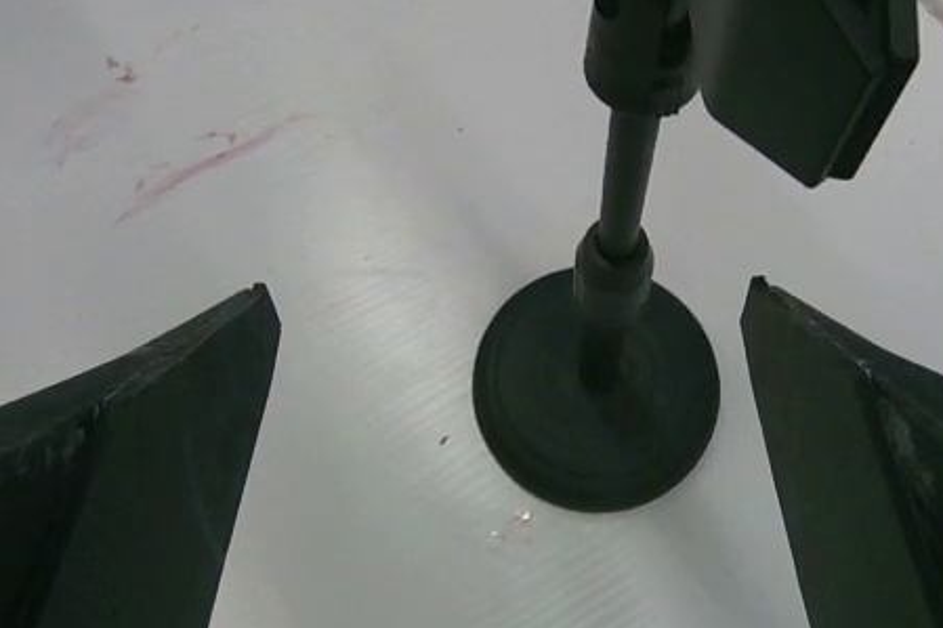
> How far does the TCP still need to travel forward to reach the level of the black round-base stand @ (589, 448), in centimetres?
About 6.3 centimeters, forward only.
> To get my fingers lined up with the black round-base stand @ (589, 448), which way and how far do I move sideways, in centimetres?
Looks like 2.7 centimeters to the right.
